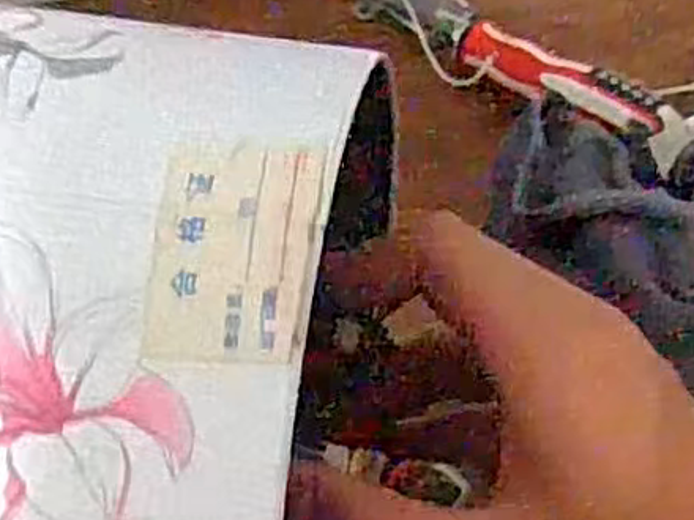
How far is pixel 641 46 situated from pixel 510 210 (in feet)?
0.60

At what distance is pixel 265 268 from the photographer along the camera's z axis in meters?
0.19

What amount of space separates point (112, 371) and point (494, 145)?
233 millimetres

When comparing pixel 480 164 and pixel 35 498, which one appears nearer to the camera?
pixel 35 498

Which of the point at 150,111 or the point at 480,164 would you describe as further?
the point at 480,164

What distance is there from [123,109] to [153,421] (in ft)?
0.22

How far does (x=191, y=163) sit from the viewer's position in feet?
0.68

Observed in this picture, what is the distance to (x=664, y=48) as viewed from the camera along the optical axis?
497mm

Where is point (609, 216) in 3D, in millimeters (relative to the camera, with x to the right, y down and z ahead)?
(93, -15, 359)

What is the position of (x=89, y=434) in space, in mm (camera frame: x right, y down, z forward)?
(-46, 31, 191)

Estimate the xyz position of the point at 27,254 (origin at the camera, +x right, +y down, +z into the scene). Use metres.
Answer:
(-0.058, -0.001, 0.198)

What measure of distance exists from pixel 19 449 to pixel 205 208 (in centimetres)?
5.5

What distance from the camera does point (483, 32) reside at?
485 millimetres

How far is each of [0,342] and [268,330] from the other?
4.8 cm

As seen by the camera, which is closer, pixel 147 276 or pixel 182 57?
pixel 147 276

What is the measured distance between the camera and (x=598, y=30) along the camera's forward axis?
50.5 cm

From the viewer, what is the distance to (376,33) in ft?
1.62

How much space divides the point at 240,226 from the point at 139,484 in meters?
0.05

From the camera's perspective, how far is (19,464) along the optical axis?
19.1 cm

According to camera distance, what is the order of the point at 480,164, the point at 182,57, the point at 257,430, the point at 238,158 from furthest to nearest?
the point at 480,164
the point at 182,57
the point at 238,158
the point at 257,430

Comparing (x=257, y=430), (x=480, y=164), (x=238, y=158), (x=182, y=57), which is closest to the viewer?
(x=257, y=430)

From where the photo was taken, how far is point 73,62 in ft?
0.76

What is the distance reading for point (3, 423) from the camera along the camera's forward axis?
0.629 feet
